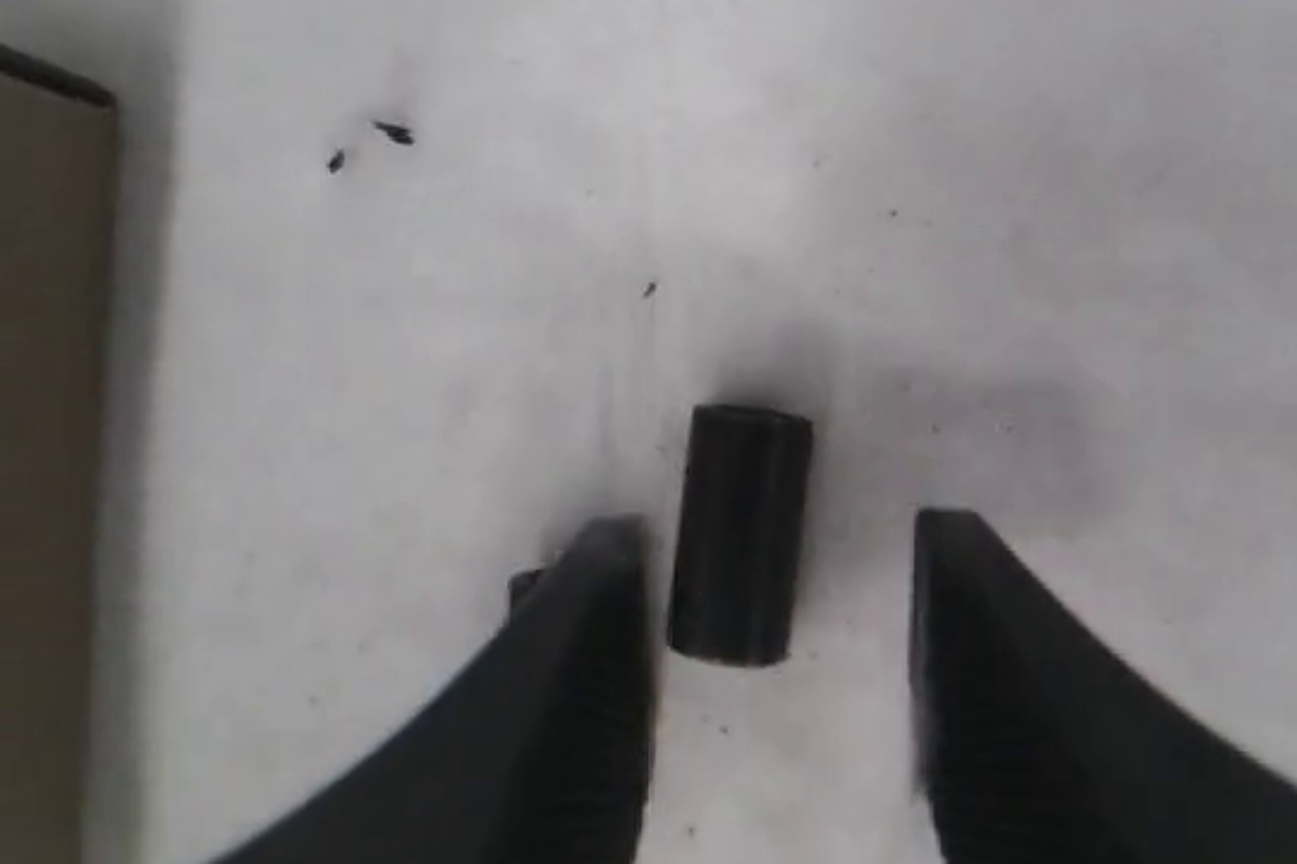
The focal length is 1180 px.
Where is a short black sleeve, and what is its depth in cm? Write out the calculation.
Position in the image: (738, 532)
Edge pixels: (724, 663), (755, 408)
Size in the image = sqrt((755 - 724)**2 + (663 - 408)**2) = 257 px
Physical size ~ 3.4 cm
Depth = focal length * physical size / size in the image = 1180 * 3.4 / 257 = 15.6 cm
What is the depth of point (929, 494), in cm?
17.4
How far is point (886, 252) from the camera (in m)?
0.177
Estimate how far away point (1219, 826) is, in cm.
6.6
